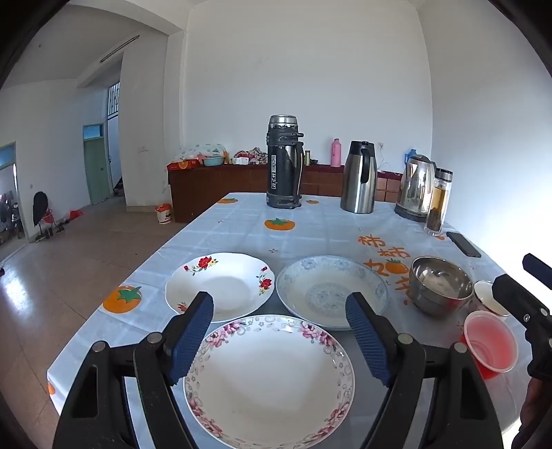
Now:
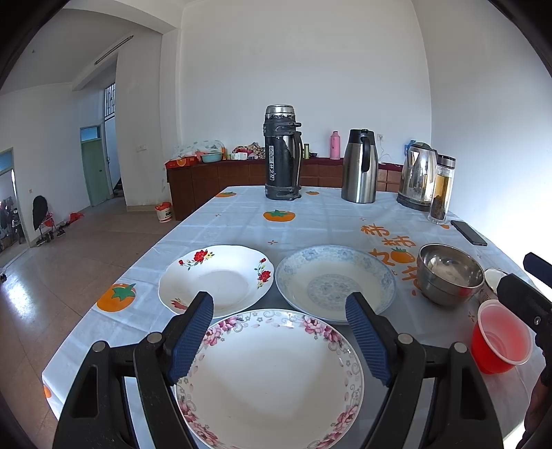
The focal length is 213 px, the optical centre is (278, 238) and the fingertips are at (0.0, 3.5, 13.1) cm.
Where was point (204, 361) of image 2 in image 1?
[210, 361]
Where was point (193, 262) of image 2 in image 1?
[197, 268]
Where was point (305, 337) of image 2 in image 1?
[302, 341]
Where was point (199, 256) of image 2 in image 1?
[203, 262]
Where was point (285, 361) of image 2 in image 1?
[285, 363]
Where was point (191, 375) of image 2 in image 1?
[197, 374]
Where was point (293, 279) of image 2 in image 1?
[292, 287]
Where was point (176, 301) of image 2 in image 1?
[182, 304]
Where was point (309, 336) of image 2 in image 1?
[306, 340]
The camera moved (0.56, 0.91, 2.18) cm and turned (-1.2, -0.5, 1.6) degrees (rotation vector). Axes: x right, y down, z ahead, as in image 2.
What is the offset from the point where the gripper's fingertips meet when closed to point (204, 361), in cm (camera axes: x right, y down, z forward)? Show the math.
Match in image 1: (210, 361)
Lens distortion: too large to triangulate
Estimated depth: about 18.7 cm
Right of the camera: about -7.8 cm
Down from the camera: about 12.9 cm
From the fingertips = (right, down, depth) - fingertips = (-7.8, 12.9, 18.7) - (0.0, 3.5, 13.1) = (-7.8, 9.4, 5.6) cm
Between the fingers? no
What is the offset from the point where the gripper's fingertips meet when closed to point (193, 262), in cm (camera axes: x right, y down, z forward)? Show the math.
Match in image 1: (197, 268)
Lens distortion: small
With the camera's turn undone = (197, 268) rotated by (1.2, 0.5, -1.6) degrees = (200, 266)
Parallax in x = 200 - 193 = 7 px, too small to triangulate
Estimated depth: about 34.6 cm
Right of the camera: about -14.7 cm
Down from the camera: about 4.2 cm
From the fingertips = (right, down, depth) - fingertips = (-14.7, 4.2, 34.6) - (0.0, 3.5, 13.1) = (-14.7, 0.7, 21.5) cm
Between the fingers? no
